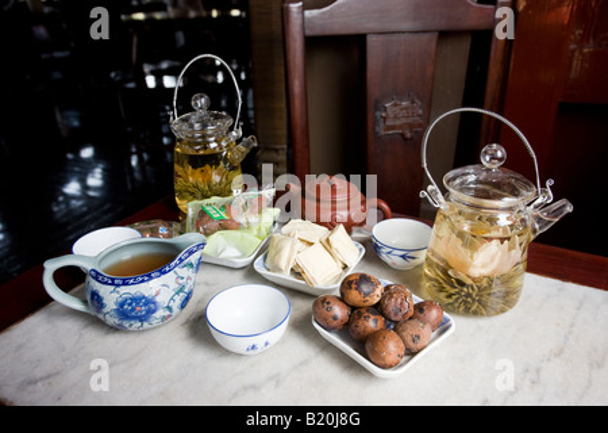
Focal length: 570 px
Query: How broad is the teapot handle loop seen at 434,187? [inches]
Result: 5 inches
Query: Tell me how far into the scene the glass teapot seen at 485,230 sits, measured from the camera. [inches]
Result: 19 inches
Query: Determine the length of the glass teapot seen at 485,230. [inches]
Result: 7 inches
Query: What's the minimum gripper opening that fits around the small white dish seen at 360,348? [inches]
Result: 4 inches
